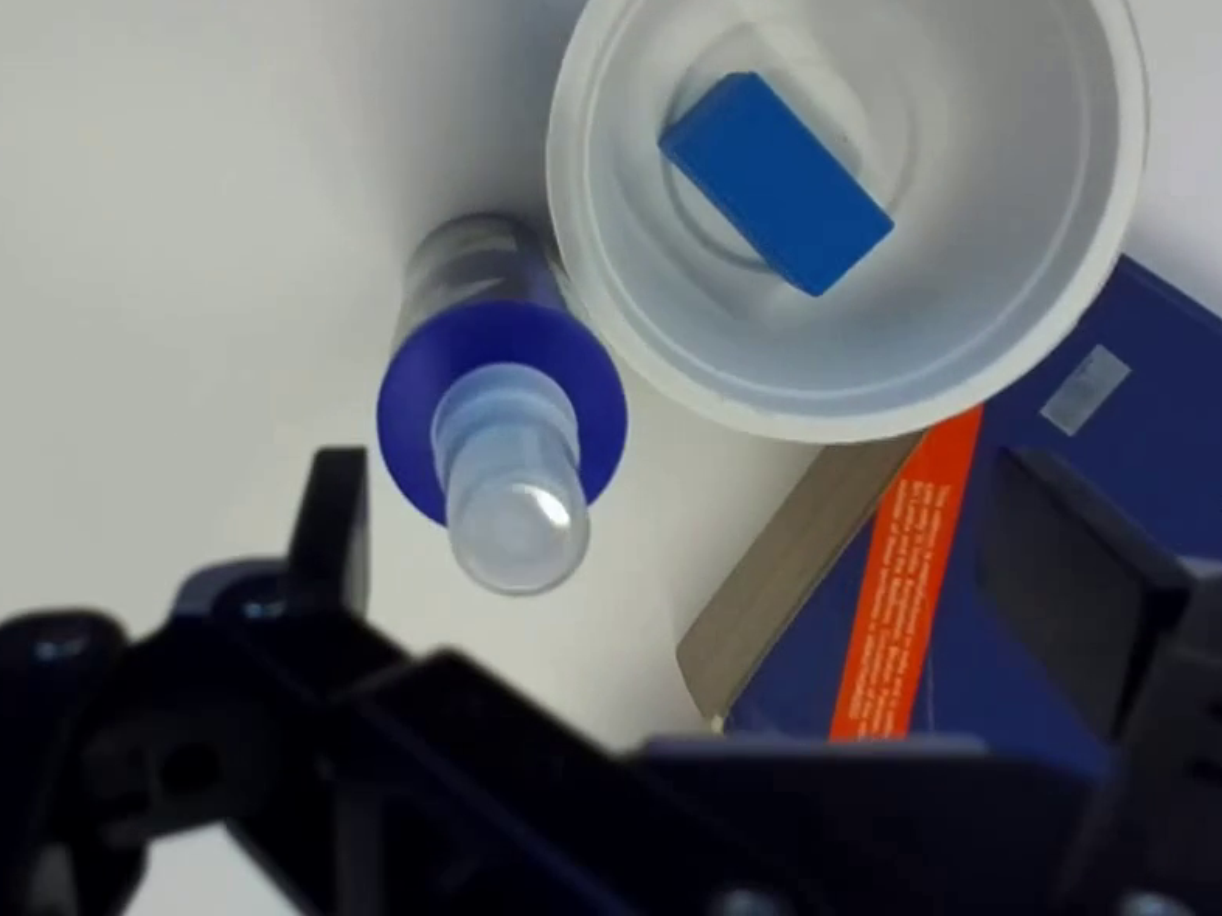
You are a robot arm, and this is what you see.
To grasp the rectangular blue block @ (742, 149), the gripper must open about 0.033 metres.
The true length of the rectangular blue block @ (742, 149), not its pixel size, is 0.066 metres.
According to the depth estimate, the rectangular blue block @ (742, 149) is 0.333 metres from the camera.
